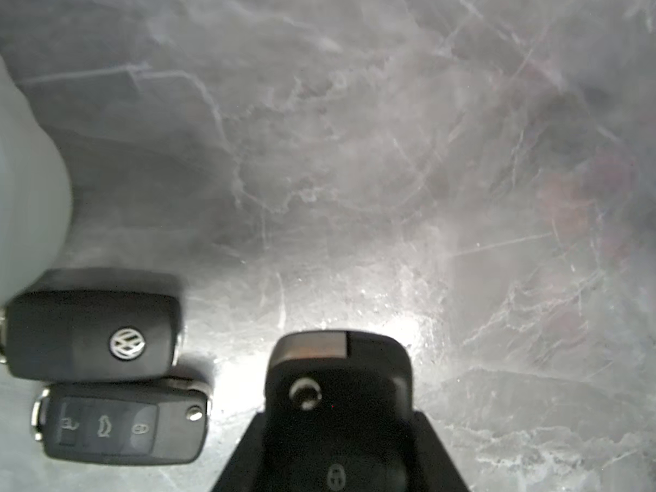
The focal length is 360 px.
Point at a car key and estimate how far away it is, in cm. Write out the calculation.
Location: (95, 423)
Opposite edges: (119, 384), (122, 464)
Size in pixels = sqrt((122 - 119)^2 + (464 - 384)^2) = 80 px
Actual size: about 3.1 cm
Depth = focal length * actual size / size in pixels = 360 * 3.1 / 80 = 13.9 cm
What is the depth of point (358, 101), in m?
0.178
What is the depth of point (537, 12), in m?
0.197
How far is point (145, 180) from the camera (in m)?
0.159
